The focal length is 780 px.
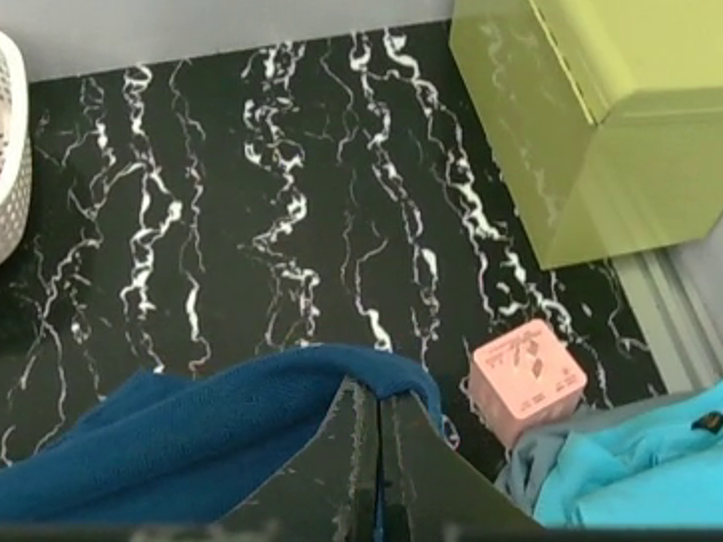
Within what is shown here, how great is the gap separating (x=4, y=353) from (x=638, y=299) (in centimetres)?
51.1

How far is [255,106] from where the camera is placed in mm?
749

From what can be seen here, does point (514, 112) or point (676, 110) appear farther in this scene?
point (514, 112)

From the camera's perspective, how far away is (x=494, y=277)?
645 millimetres

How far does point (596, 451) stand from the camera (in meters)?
0.495

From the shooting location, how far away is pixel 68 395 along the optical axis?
598 mm

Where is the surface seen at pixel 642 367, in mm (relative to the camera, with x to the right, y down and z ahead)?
(219, 75, 599)

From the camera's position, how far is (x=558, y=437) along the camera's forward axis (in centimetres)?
52.0

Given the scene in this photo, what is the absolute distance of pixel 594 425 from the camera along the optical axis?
0.534 meters

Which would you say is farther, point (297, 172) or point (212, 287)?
point (297, 172)

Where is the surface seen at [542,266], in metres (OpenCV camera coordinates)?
(0.151, -0.004, 0.645)

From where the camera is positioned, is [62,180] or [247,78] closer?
[62,180]

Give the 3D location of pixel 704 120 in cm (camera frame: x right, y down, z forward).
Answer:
(23.0, -10.1, 51.6)

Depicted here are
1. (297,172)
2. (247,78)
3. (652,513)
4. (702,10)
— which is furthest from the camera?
(247,78)

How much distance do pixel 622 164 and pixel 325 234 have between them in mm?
253

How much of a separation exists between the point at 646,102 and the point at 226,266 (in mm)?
352

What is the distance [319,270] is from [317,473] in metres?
0.559

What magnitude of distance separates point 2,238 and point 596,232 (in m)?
0.472

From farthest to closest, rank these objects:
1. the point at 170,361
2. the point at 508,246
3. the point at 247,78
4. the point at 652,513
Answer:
the point at 247,78 → the point at 508,246 → the point at 170,361 → the point at 652,513

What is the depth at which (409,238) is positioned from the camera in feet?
2.188

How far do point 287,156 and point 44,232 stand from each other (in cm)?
22.0

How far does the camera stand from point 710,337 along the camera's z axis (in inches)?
25.38

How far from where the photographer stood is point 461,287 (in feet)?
2.101
